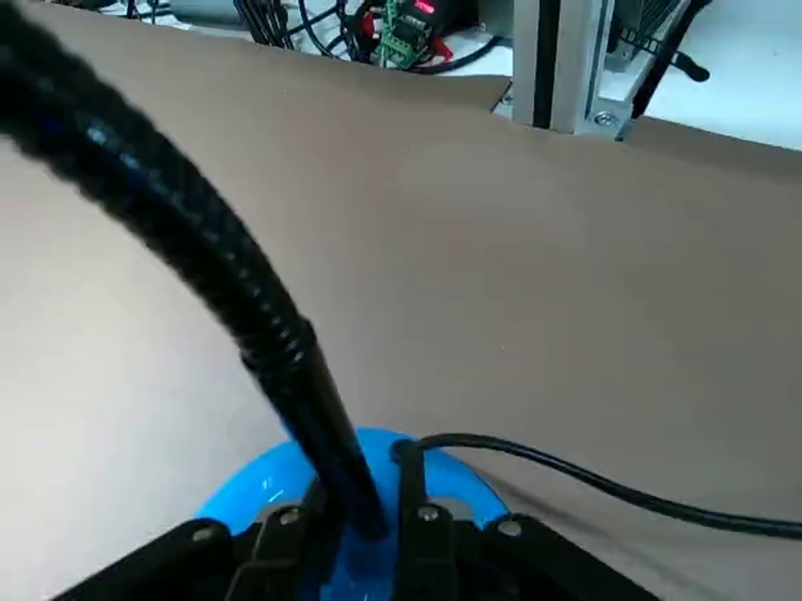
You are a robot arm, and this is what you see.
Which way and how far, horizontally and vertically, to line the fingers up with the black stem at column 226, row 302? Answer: 1.3 cm to the left, 6.5 cm up.
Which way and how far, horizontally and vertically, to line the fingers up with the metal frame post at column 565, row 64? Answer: 9.2 cm to the right, 16.5 cm up.
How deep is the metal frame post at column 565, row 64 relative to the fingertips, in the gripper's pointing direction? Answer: About 11.2 cm.
